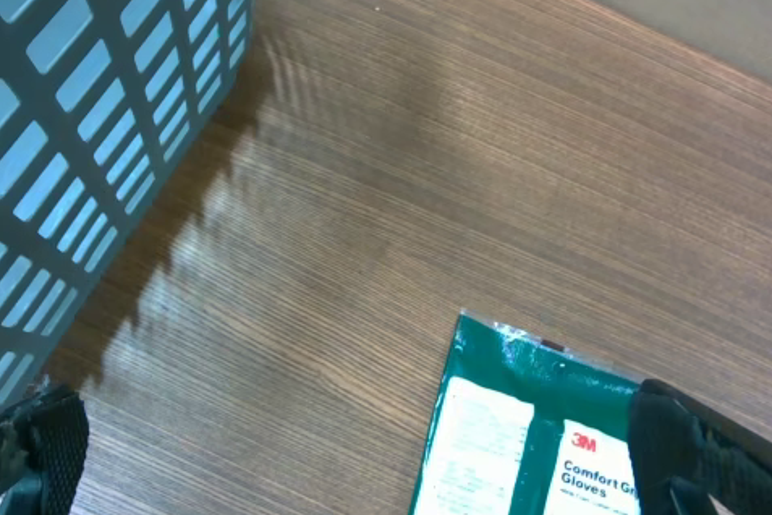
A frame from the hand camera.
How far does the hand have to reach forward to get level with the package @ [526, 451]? 146 millimetres.
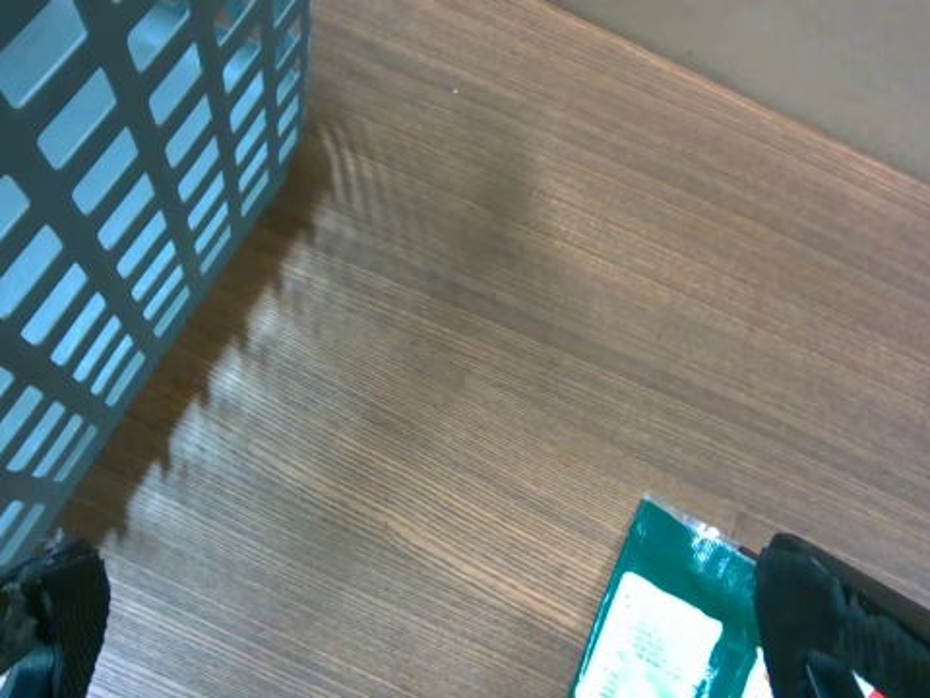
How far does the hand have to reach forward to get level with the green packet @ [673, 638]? 139 millimetres.
